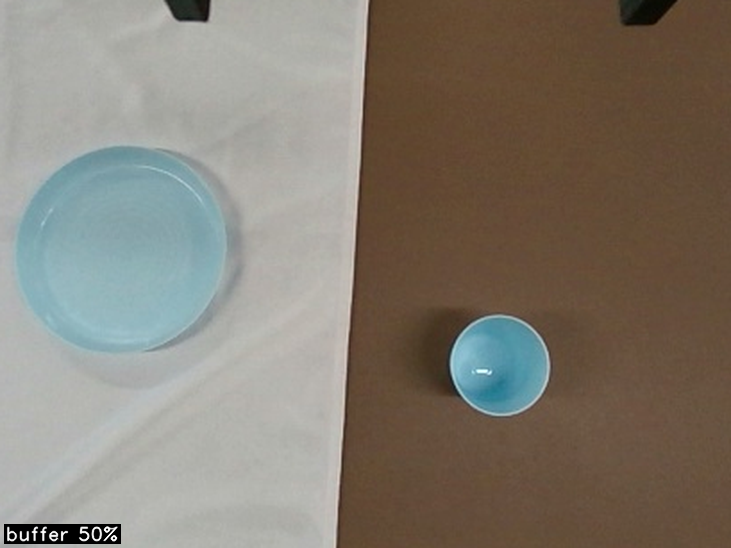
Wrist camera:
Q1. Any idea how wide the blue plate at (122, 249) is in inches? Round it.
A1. Probably around 7 in.

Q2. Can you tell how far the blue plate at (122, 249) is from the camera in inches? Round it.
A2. Roughly 24 in.

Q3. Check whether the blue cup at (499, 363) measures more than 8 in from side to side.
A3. Nope.

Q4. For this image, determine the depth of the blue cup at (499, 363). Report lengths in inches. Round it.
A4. It's about 24 in away.

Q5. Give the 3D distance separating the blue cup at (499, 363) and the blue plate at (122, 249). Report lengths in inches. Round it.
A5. That's roughly 14 in.

